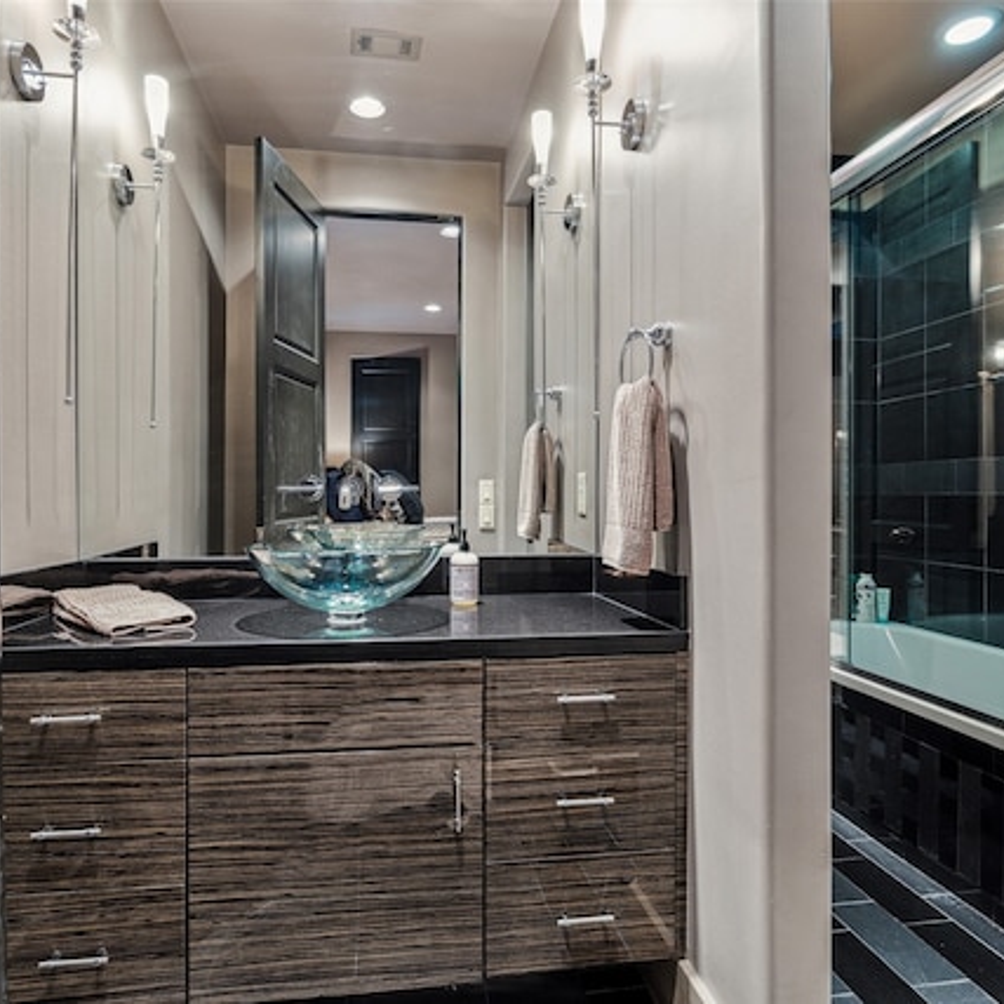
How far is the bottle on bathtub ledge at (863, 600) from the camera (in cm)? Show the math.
Edge pixels: (865, 573), (865, 622)
Actual span: about 20.9 cm
Span in pixels = 622 - 573 = 49 px
Focal length: about 730 px
Depth = focal length * actual span / span in pixels = 730 * 20.9 / 49 = 311.4 cm
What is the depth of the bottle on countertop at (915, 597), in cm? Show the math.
Edge pixels: (917, 570), (917, 624)
Actual span: about 22.3 cm
Span in pixels = 624 - 570 = 54 px
Depth = focal length * actual span / span in pixels = 730 * 22.3 / 54 = 301.5 cm
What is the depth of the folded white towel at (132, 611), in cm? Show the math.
Edge pixels: (52, 611), (194, 611)
Actual span: about 29.4 cm
Span in pixels = 194 - 52 = 142 px
Depth = focal length * actual span / span in pixels = 730 * 29.4 / 142 = 151.1 cm
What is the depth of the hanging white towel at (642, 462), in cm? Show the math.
Edge pixels: (647, 374), (634, 575)
Actual span: about 39.4 cm
Span in pixels = sqrt((647 - 634)^2 + (575 - 374)^2) = 201 px
Depth = focal length * actual span / span in pixels = 730 * 39.4 / 201 = 143.1 cm
